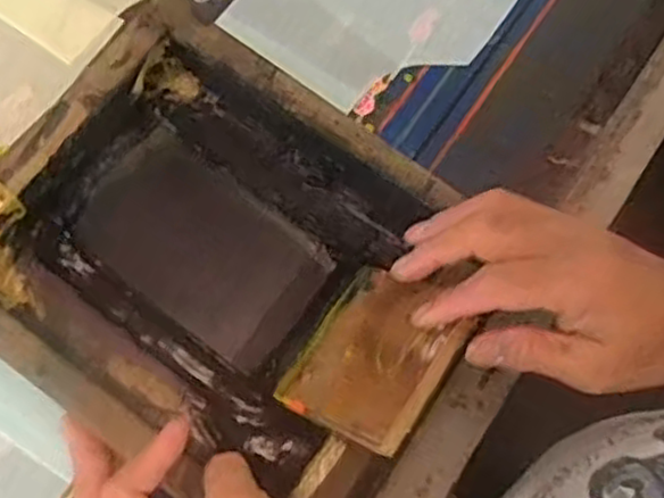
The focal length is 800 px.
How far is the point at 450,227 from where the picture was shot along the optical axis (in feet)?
1.458

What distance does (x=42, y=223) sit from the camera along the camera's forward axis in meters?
0.508

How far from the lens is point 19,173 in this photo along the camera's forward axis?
0.484m

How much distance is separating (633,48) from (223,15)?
1.211ft

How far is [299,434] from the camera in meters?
0.487

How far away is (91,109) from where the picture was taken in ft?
1.661

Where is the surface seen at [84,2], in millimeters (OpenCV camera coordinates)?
(-184, -183, 586)

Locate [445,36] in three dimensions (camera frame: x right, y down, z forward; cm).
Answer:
(8.4, -15.8, 59.5)

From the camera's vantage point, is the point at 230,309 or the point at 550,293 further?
the point at 230,309

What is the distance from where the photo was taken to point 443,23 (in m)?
0.598

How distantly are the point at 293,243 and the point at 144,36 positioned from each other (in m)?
0.168

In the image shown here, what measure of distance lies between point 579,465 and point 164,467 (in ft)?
0.727

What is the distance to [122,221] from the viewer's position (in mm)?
532

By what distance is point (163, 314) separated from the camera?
1.652ft

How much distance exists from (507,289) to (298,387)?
14.1 centimetres

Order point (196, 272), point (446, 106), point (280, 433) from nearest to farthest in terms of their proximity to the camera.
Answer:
point (280, 433) < point (196, 272) < point (446, 106)

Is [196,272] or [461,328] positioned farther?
[196,272]

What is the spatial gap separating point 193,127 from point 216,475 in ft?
0.816

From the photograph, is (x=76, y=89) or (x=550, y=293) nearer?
(x=550, y=293)

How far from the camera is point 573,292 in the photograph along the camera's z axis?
398 mm

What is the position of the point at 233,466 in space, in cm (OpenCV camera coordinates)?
(-5.1, 11.3, 41.2)

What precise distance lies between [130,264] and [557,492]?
0.301 metres

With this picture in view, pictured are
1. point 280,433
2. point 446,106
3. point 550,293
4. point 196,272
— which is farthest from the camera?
point 446,106
